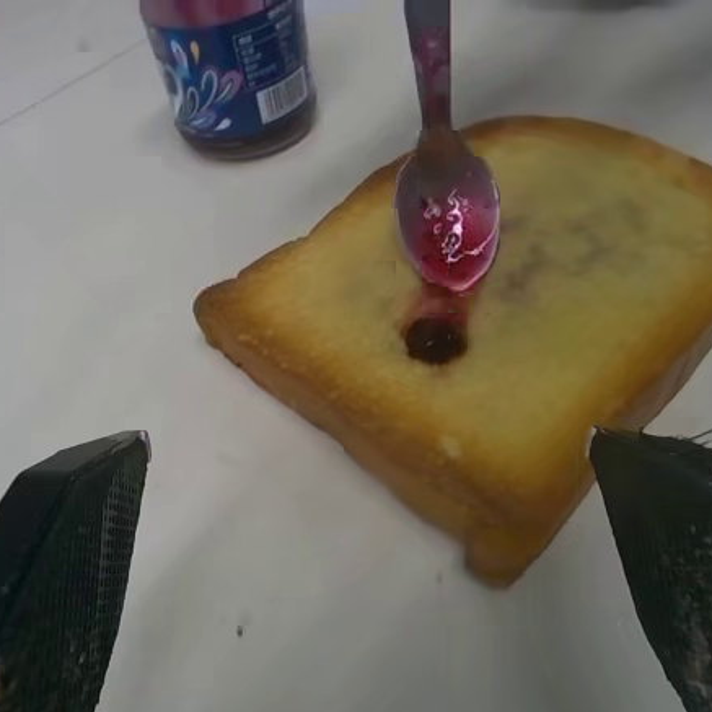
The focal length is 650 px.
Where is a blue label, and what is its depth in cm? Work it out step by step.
Location: (237, 77)
Edges: (166, 88), (305, 60)
Size in pixels = √((305 - 166)² + (88 - 60)²) = 142 px
Real size ≈ 5.1 cm
Depth = focal length · real size / size in pixels = 650 · 5.1 / 142 = 23.3 cm
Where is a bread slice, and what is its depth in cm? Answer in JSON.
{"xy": [623, 268], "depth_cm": 16.0}
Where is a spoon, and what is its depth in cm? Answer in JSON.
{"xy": [445, 196], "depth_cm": 15.8}
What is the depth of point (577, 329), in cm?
15.0
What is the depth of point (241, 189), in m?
0.237
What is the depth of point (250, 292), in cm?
17.4
